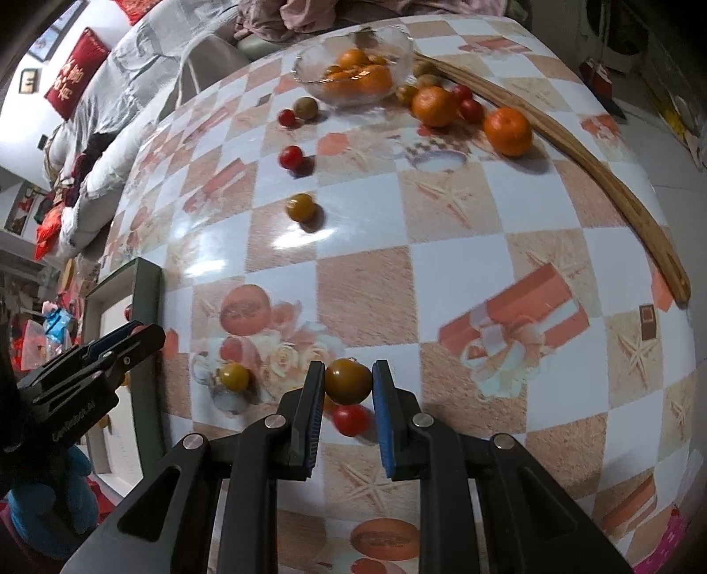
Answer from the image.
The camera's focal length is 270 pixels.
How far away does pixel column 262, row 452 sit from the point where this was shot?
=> I'd estimate 6.0 cm.
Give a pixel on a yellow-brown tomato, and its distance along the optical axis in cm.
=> column 348, row 380, 11.1 cm
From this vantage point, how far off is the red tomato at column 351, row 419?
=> Roughly 14.3 cm.
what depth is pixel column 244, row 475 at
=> Pixel column 244, row 475 sits about 5.1 cm away.
